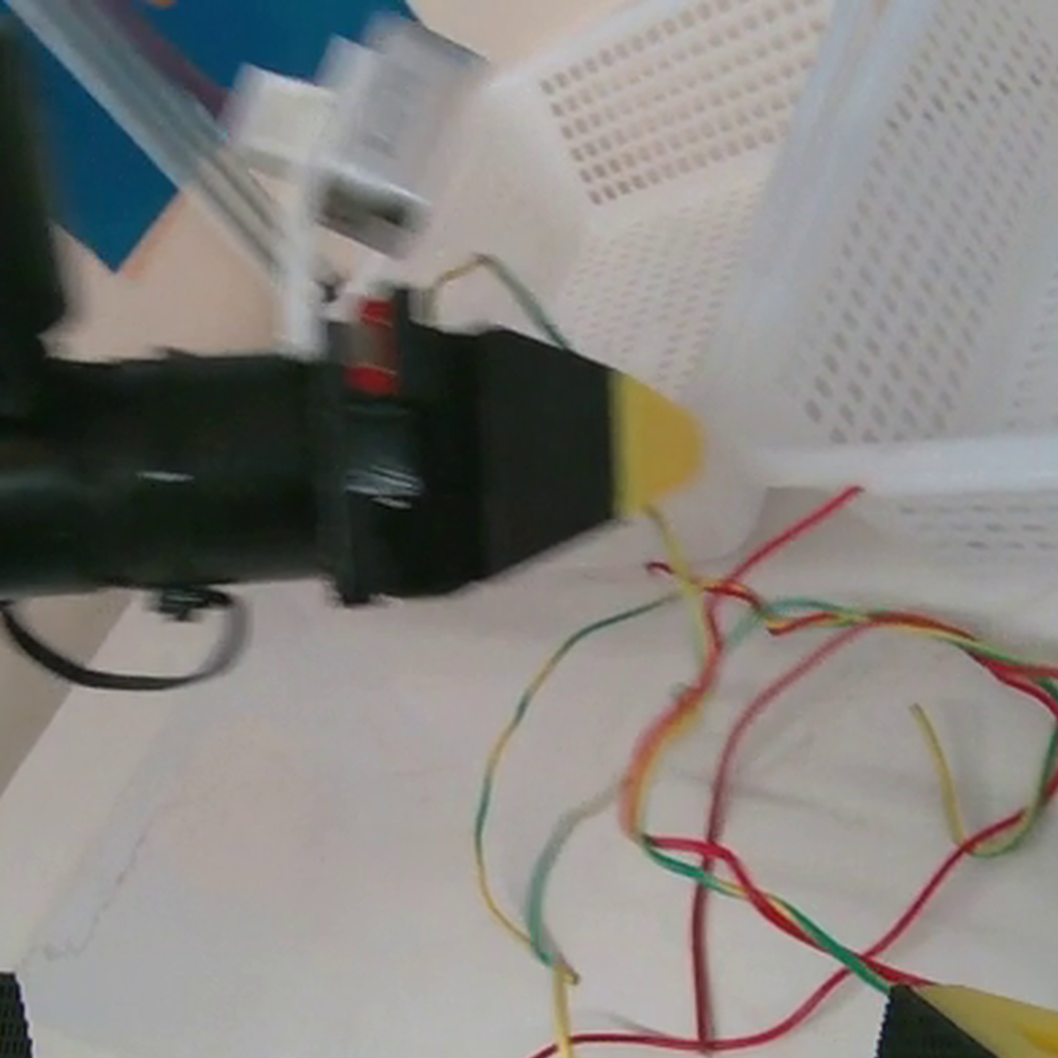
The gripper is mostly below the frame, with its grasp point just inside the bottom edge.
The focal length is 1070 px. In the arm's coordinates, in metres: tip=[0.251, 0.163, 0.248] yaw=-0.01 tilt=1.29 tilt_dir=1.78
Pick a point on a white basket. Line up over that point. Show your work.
White basket: at (1018, 312)
Spot straight below the gripper: below the image
Offset right in the image ≈ 0.109 m
Offset up in the image ≈ 0.339 m
Image right, in the arm's axes = (cos(yaw), sin(yaw)) = (cos(-0.01), sin(-0.01)) = (1.000, -0.010)
Image up, in the arm's axes = (-sin(yaw), cos(yaw)) = (0.010, 1.000)
Move = offset right × image right + offset up × image up = 0.109 × (1.000, -0.010) + 0.339 × (0.010, 1.000) = (0.112, 0.338) m
Target = tip + move = (0.251, 0.163) + (0.112, 0.338) = (0.363, 0.501) m
Distance to move = √(0.112² + 0.338²) = 0.356 m
Lined up before moving (within 0.02 m)? 0.356 ≥ 0.02, so no
